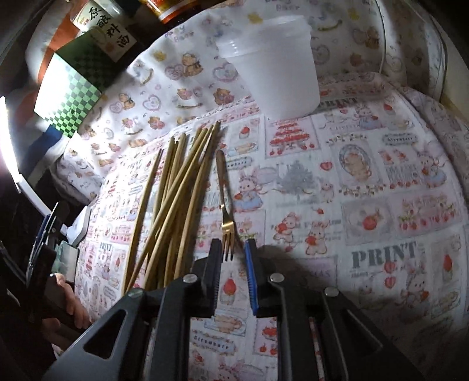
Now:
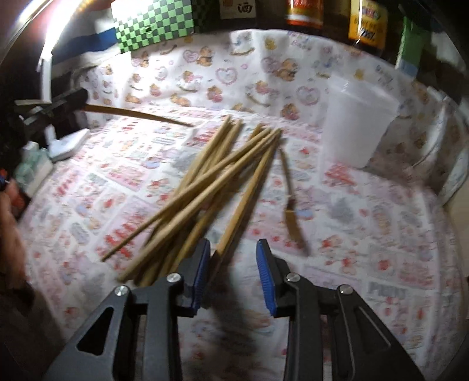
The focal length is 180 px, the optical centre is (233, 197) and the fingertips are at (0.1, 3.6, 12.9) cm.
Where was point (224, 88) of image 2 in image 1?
[158, 114]
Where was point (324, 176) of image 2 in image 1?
[268, 148]
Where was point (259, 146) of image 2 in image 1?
[198, 154]
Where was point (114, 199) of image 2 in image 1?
[120, 257]
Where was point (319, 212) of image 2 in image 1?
[267, 195]
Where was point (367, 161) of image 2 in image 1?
[317, 99]
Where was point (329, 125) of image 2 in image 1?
[252, 91]
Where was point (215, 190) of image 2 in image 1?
[172, 216]
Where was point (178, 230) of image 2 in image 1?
[156, 265]
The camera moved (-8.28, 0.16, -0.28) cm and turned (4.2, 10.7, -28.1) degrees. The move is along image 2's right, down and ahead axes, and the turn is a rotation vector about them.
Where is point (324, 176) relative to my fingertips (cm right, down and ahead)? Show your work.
Match in image 1: (268, 148)
Lens distortion: too large to triangulate
Depth ≈ 18.3 cm
Right of the camera ≈ 10.2 cm
Down from the camera ≈ -2.4 cm
From the fingertips = (right, down, depth) − fingertips = (10.2, -2.4, 18.3) − (0.1, 3.6, 12.9) = (10.1, -6.0, 5.4) cm
Is that point where the fingertips would close? no
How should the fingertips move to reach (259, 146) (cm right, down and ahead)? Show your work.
Match in image 1: (198, 154)
Lens distortion: small
With the camera's turn undone = (198, 154) rotated by (-4.2, -10.7, 28.1) degrees = (186, 146)
Parallax in x = 186 − 259 = -73 px
Pixels from centre = 186 − 233 = -47 px
Depth = (focal length × move right − pixels from centre × move ahead) ÷ parallax = (180 × (-8.28) − (-47) × (-0.28)) ÷ (-73) = (-1490.4 − 13.16) ÷ (-73) = -1503.56 ÷ (-73) = 20.6 cm
Right of the camera ≈ 3.2 cm
Down from the camera ≈ -6.0 cm
From the fingertips = (right, down, depth) − fingertips = (3.2, -6.0, 20.6) − (0.1, 3.6, 12.9) = (3.1, -9.6, 7.7) cm
Is that point where the fingertips would close? no
